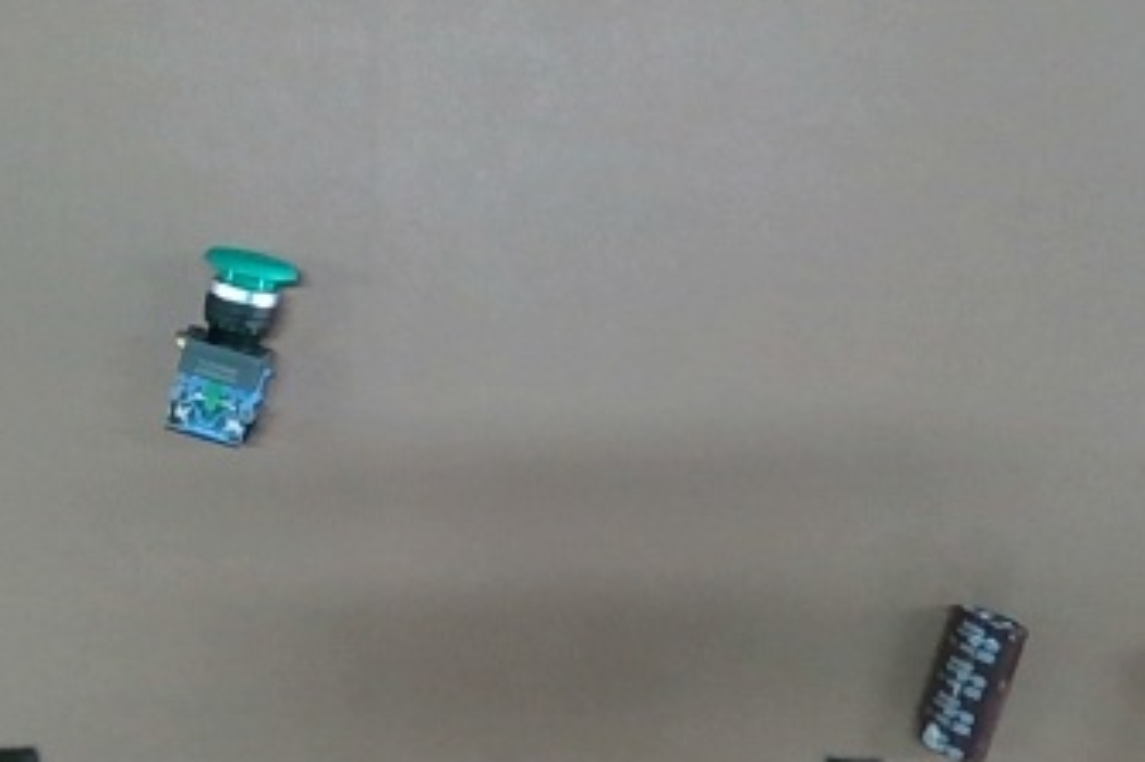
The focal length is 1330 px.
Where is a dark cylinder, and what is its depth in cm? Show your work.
Position in the image: (975, 681)
Edges: (944, 757), (992, 611)
Span in pixels = sqrt((992 - 944)**2 + (757 - 611)**2) = 154 px
Physical span ~ 6.6 cm
Distance from the camera = focal length * physical span / span in pixels = 1330 * 6.6 / 154 = 57.0 cm
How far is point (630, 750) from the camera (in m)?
0.584
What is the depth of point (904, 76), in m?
0.567
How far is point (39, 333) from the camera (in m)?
0.571
